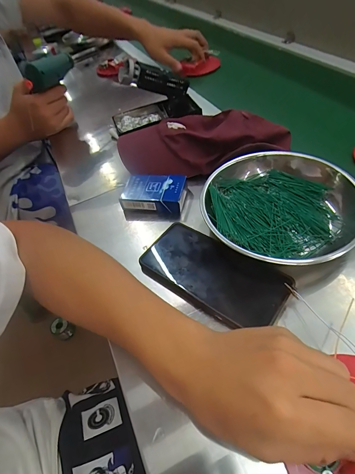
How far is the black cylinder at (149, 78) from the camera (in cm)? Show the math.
Edges: (119, 69), (186, 91)
Physical size across the view ≈ 12.7 cm
Apparent size = √((186 - 119)² + (91 - 69)²) = 71 px
Focal length ≈ 270 px
Distance = focal length · physical size / apparent size = 270 · 12.7 / 71 = 48.3 cm
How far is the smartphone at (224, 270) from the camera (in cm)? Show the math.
Edges: (149, 246), (281, 312)
Physical size across the view ≈ 16.5 cm
Apparent size = √((281 - 149)² + (312 - 246)²) = 148 px
Distance = focal length · physical size / apparent size = 270 · 16.5 / 148 = 30.1 cm
